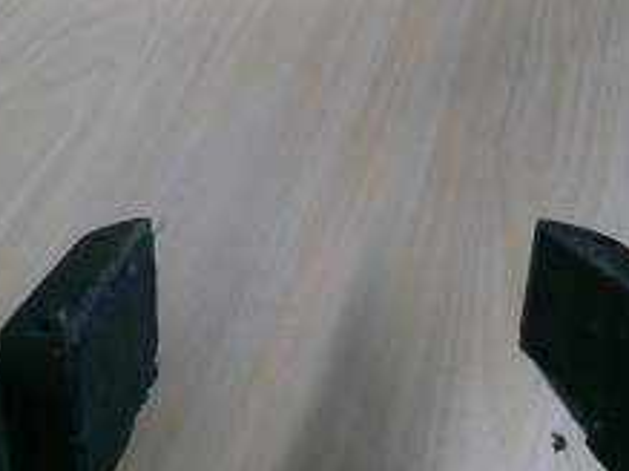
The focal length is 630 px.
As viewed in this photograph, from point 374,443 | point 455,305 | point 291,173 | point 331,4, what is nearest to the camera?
point 374,443

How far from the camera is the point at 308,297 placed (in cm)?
18.4

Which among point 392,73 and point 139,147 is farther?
point 392,73

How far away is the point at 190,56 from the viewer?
23.6cm

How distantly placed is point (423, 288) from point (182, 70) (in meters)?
0.121

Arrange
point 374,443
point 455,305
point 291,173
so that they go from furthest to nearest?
point 291,173 > point 455,305 > point 374,443

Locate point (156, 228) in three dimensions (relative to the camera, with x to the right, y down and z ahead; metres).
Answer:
(-0.050, -0.002, 0.194)

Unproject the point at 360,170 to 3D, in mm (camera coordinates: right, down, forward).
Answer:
(15, -22, 210)

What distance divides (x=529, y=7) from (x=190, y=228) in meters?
0.172

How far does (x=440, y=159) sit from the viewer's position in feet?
0.703

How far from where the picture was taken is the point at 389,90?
0.231 m

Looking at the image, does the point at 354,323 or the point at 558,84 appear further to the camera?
the point at 558,84

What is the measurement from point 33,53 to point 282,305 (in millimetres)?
143

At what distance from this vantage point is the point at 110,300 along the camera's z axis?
0.078 meters

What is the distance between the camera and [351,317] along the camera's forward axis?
0.181 meters

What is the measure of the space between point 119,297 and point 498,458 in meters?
0.119

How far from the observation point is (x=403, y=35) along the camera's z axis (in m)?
0.248

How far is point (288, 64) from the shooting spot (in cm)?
23.6

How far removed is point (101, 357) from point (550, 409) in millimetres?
134

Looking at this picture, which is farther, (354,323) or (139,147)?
(139,147)

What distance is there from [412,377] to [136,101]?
13.6cm

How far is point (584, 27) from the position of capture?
256 millimetres

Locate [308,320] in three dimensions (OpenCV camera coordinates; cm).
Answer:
(-0.2, 2.4, 18.0)
